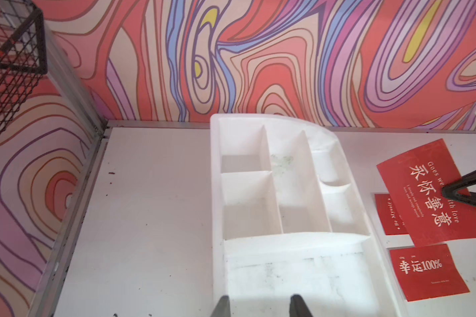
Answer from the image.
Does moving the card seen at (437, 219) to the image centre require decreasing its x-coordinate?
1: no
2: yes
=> 2
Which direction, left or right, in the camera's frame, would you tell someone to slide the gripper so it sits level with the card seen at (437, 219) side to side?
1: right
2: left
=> 1
